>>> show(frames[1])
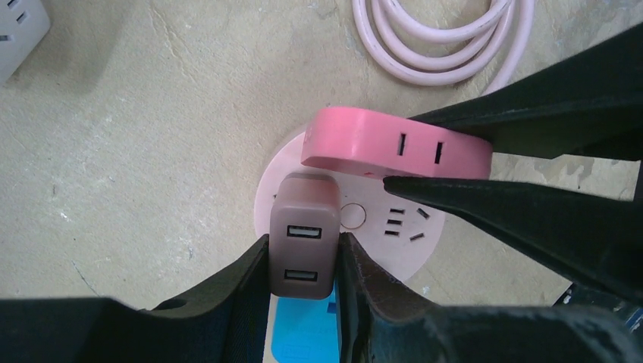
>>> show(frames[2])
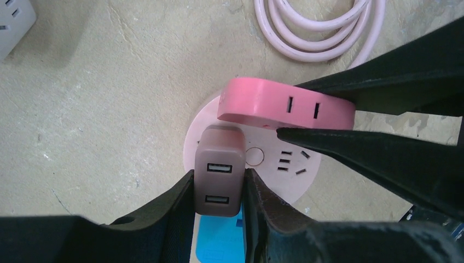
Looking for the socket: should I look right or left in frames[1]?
left

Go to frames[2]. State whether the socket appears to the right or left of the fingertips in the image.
left

